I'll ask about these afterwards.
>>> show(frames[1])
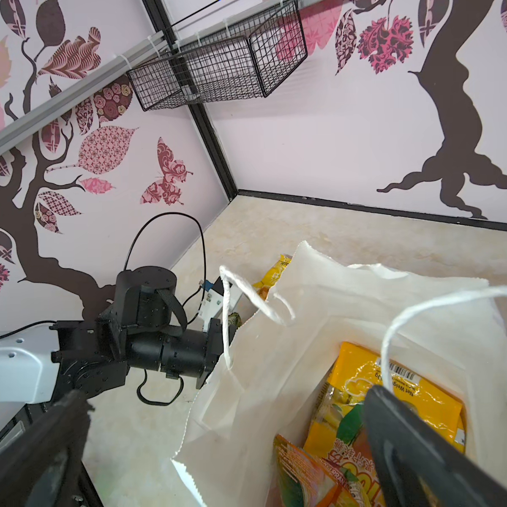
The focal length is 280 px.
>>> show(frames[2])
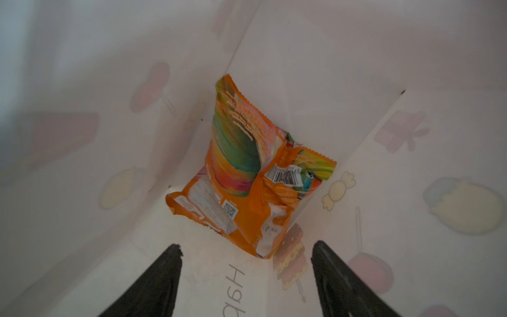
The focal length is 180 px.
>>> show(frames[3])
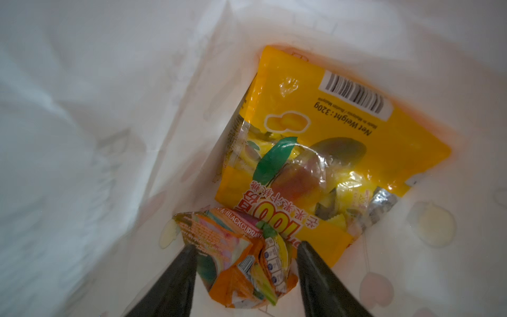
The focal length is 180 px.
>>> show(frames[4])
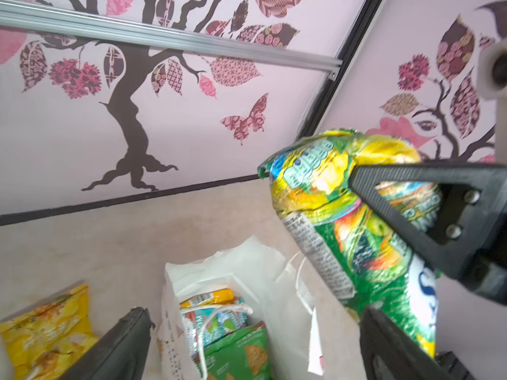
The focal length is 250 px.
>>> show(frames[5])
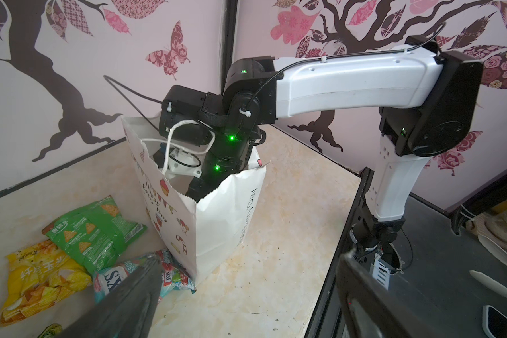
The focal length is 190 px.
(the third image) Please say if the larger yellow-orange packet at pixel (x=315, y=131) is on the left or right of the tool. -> right
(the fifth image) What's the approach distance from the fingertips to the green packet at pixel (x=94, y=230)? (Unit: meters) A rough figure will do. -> 0.23
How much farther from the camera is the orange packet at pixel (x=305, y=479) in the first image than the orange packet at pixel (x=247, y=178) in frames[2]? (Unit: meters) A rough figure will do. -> 0.17
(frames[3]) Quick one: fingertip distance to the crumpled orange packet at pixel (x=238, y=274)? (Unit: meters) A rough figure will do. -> 0.09
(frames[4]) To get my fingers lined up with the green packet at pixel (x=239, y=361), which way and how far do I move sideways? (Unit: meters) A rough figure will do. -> left: 0.02
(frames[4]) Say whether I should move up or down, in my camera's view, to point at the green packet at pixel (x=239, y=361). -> down
